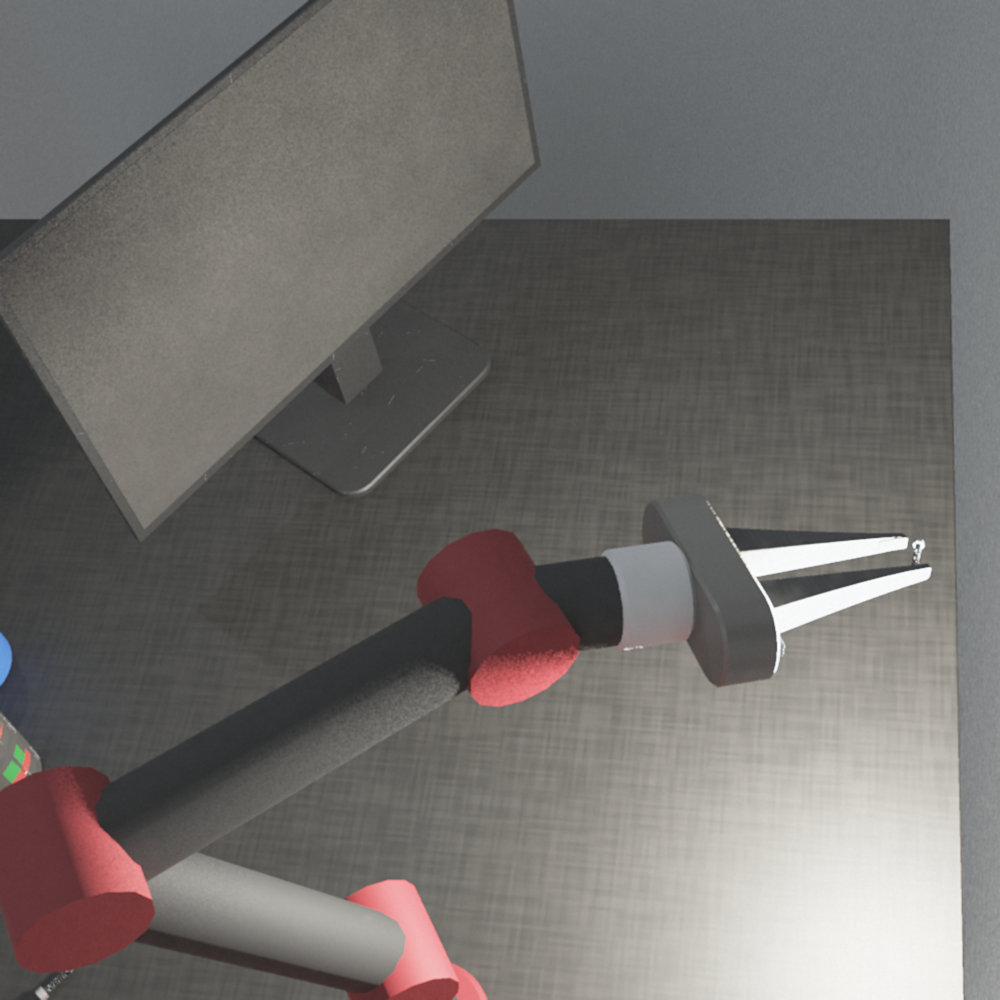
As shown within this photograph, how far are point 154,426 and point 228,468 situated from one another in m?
0.22

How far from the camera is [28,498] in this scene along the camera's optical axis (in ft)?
5.23

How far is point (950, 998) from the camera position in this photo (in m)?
1.18

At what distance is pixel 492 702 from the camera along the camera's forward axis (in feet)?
3.02

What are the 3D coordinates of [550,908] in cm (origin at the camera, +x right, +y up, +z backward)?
(4.1, -33.2, -126.9)

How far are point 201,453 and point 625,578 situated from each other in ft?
2.06

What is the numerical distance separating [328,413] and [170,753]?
2.582 feet

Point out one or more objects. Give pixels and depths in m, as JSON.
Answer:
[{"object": "monitor", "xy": [279, 254], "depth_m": 1.383}]

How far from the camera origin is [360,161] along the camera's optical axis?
1.41 m

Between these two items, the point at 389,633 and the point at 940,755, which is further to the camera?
the point at 940,755

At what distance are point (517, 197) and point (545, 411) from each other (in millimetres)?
1175

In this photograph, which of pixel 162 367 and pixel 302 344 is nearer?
pixel 162 367

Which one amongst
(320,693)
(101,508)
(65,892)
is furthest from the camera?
(101,508)

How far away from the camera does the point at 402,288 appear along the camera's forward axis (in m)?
1.55

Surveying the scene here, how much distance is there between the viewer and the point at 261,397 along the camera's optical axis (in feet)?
4.79

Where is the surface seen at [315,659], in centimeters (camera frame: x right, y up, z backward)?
(-17.0, -14.7, -143.6)

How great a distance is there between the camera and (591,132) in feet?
8.92

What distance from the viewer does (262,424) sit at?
58.41 inches
